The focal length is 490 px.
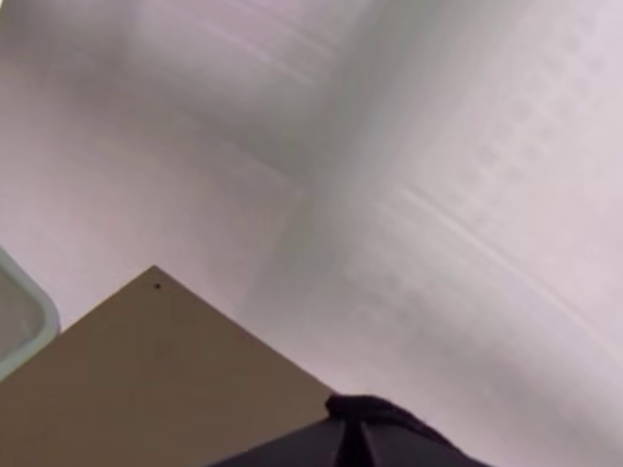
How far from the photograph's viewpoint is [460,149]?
1.443 ft

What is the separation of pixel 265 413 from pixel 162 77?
0.366 m

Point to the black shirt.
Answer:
(381, 406)

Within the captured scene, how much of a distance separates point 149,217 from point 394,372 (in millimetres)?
340

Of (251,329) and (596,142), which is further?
(251,329)

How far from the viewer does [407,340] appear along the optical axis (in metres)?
0.519

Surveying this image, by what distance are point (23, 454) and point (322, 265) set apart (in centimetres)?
34.7

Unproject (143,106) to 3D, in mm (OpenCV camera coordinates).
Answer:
(-188, -146, 515)

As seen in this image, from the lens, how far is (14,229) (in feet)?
2.094

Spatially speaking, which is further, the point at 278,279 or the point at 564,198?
the point at 278,279

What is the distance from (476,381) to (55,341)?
0.439 m

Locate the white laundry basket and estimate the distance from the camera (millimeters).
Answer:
(7, 317), 429 millimeters

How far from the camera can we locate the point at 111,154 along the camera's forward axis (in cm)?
54.8

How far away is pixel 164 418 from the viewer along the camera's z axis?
14.84 inches

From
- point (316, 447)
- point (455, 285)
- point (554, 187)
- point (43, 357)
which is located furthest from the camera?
point (455, 285)

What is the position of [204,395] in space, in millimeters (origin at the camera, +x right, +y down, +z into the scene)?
(-99, 144, 418)

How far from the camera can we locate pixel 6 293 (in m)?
0.424

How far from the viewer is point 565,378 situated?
478 mm

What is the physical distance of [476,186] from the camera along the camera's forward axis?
44.7cm
